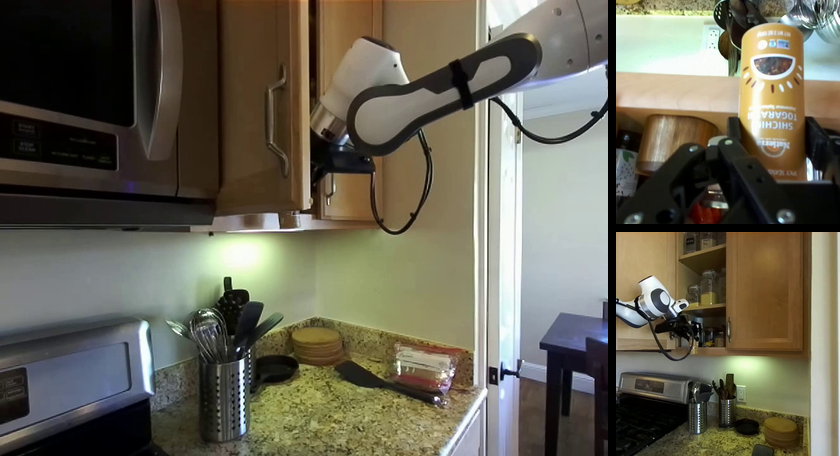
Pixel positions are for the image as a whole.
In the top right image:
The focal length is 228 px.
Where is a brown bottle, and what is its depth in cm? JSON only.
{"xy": [772, 93], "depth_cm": 14.7}
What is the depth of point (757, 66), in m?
0.155
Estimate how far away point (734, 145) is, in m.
0.123
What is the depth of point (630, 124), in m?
0.320
